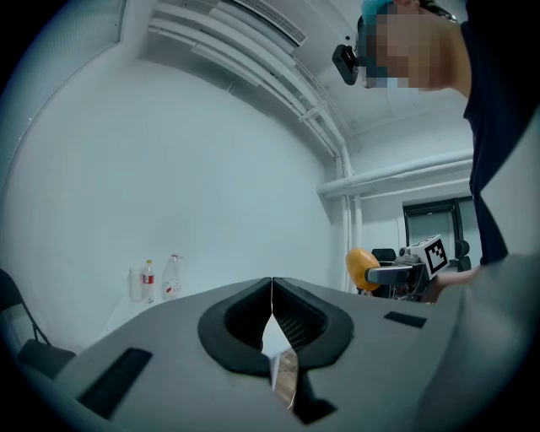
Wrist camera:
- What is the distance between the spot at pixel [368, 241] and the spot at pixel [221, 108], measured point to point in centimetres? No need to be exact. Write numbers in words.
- two hundred fifty-four centimetres
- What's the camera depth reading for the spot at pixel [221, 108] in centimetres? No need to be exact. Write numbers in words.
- ninety-nine centimetres
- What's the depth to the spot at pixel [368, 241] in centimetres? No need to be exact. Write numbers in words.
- one hundred sixty-five centimetres
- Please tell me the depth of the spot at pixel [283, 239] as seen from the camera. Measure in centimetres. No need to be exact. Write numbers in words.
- one hundred thirty-two centimetres
